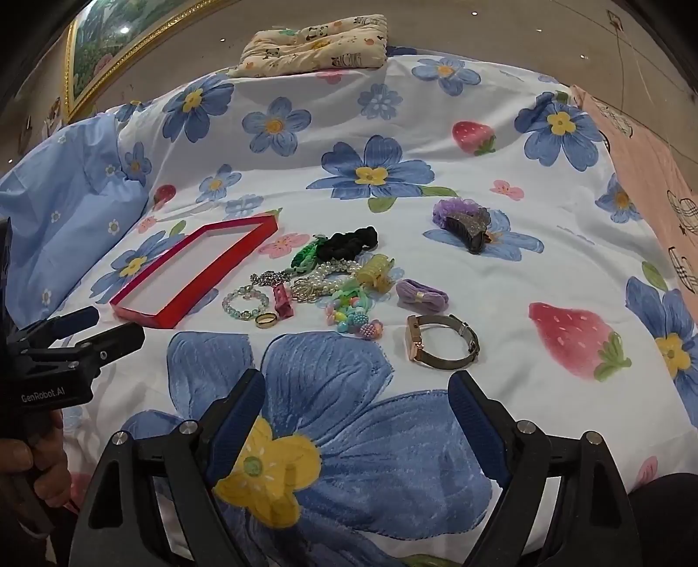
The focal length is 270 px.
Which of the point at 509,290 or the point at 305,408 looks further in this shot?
the point at 509,290

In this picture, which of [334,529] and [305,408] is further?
[305,408]

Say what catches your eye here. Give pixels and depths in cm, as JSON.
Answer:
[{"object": "watch", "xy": [443, 340], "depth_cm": 21.5}]

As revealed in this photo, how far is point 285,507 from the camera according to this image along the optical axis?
12.1 cm

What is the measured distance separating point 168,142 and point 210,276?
0.64 m

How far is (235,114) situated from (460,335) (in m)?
0.74

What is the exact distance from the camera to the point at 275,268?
1.157ft

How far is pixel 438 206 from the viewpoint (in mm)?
401

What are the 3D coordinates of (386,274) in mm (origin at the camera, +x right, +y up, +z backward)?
(34, 26, -282)

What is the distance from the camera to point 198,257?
44.1 centimetres

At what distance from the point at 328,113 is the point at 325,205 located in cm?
30.5

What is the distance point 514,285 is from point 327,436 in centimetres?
24.2

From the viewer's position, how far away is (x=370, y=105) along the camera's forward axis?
548 mm

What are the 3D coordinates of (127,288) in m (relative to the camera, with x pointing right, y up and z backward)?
(-0.413, 0.019, -0.359)

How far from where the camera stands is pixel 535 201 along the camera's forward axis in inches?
17.93

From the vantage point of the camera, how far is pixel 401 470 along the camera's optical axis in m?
0.13

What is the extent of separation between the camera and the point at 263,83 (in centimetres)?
50.3

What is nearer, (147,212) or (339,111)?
(339,111)
